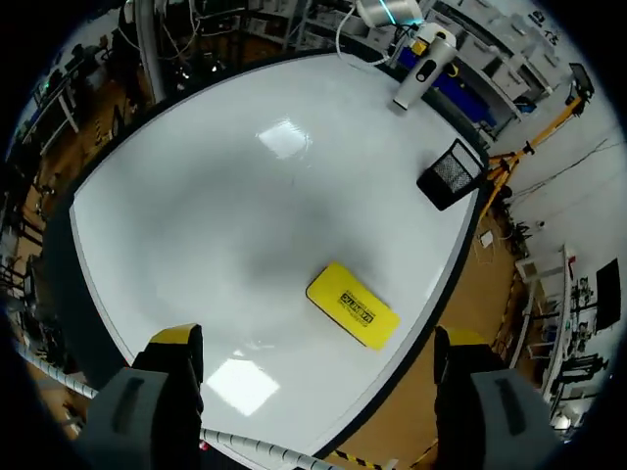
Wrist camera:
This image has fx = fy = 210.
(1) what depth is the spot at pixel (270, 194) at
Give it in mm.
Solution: 259 millimeters
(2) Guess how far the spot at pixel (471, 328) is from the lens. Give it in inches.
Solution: 45.6 inches
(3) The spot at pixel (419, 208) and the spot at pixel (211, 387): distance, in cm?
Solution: 39.4 centimeters
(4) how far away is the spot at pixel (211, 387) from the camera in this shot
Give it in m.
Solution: 0.168 meters
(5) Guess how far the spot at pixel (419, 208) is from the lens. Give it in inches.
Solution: 12.3 inches
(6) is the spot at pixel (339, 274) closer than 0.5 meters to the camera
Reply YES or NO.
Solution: YES
